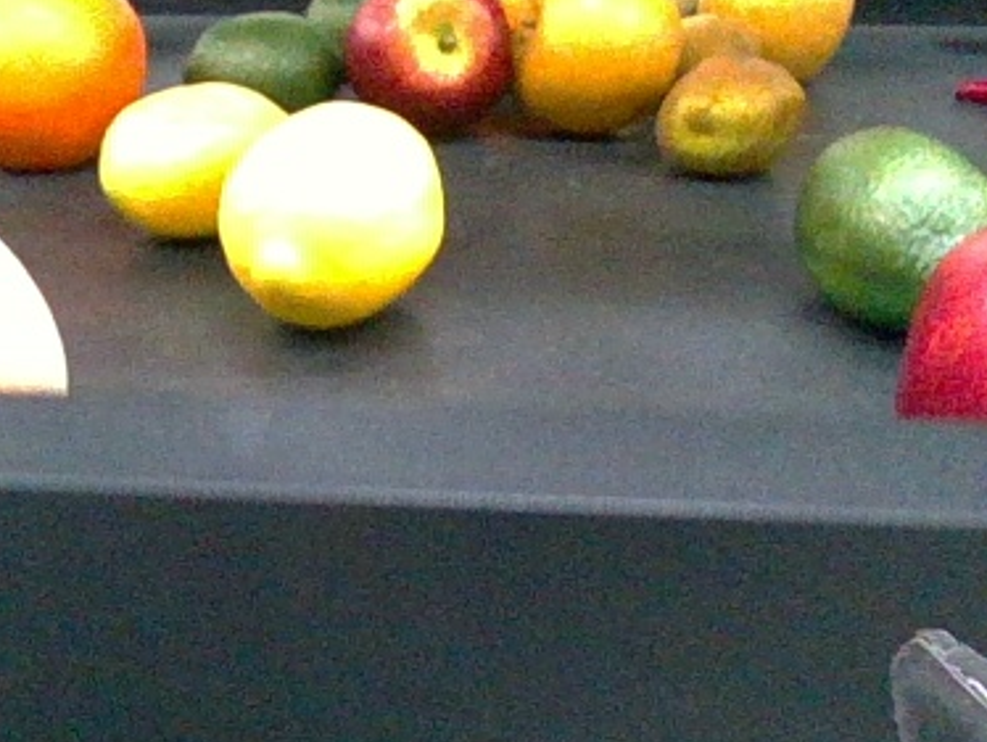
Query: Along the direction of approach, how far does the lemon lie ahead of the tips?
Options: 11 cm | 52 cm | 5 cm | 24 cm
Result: 24 cm
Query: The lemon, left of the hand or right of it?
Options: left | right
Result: left
